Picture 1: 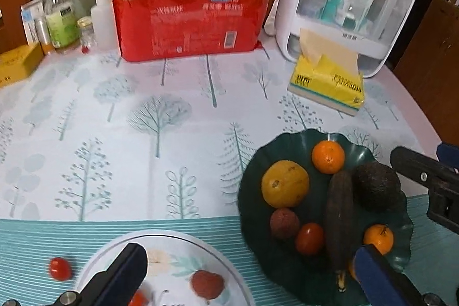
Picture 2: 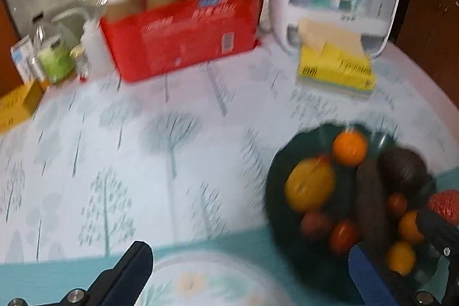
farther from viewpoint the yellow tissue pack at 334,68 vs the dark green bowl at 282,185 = yellow tissue pack
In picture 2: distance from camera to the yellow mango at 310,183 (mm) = 239
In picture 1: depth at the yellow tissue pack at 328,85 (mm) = 384
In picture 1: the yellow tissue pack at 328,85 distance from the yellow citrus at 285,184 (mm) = 229
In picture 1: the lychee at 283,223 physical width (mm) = 32
